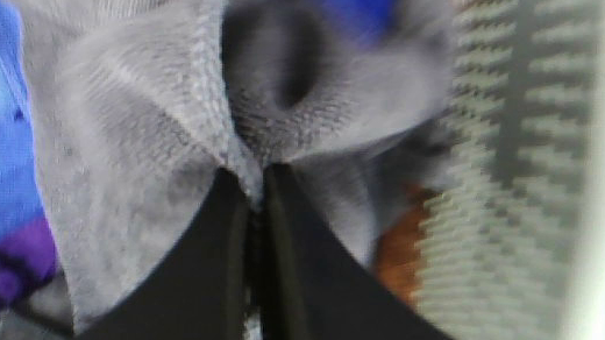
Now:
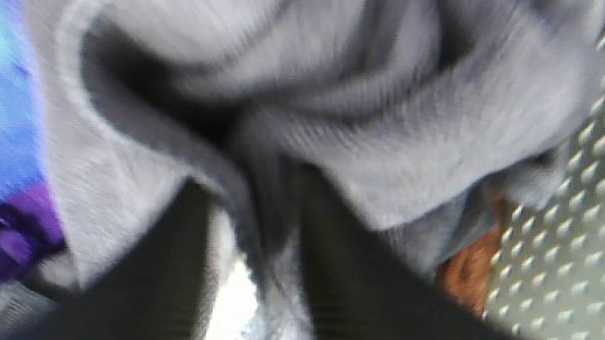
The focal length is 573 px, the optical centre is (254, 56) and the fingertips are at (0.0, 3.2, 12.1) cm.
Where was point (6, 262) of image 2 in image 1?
out of view
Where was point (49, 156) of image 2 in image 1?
[41, 182]
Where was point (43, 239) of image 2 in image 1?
[29, 276]
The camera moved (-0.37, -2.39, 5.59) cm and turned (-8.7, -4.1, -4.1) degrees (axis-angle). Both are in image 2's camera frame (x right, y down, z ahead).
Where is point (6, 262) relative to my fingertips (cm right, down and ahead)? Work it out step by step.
Match in image 1: out of view, so can't triangulate
Depth by eye ~ 26.6 cm
Right of the camera = (x - centre x) * depth / focal length = (6 - 254) * 26.6 / 573 = -11.5 cm
Down from the camera = (y - centre y) * depth / focal length = (262 - 56) * 26.6 / 573 = 9.6 cm
From the fingertips = (right, down, depth) - fingertips = (-11.5, 9.6, 26.6) - (0.0, 3.2, 12.1) = (-11.5, 6.4, 14.5) cm
Between the fingers? no
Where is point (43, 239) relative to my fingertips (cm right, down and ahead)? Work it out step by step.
Match in image 1: (29, 276)
Lens distortion: small
Corrected for the turn = (29, 276) rotated by (8.7, 4.1, 4.1) degrees = (72, 163)
Disparity in y = 163 - 239 = -76 px
Pixels from centre = 163 - 56 = 107 px
Depth = (focal length * move down - pixels from centre * move ahead) / disparity = (573 * (-2.39) - 107 * 5.59) / (-76) = (-1369.47 - 598.13) / (-76) = -1967.6 / (-76) = 25.9 cm
Right of the camera = (x - centre x) * depth / focal length = (43 - 254) * 25.9 / 573 = -9.5 cm
Down from the camera = (y - centre y) * depth / focal length = (239 - 56) * 25.9 / 573 = 8.3 cm
From the fingertips = (right, down, depth) - fingertips = (-9.5, 8.3, 25.9) - (0.0, 3.2, 12.1) = (-9.5, 5.1, 13.8) cm
Between the fingers? no
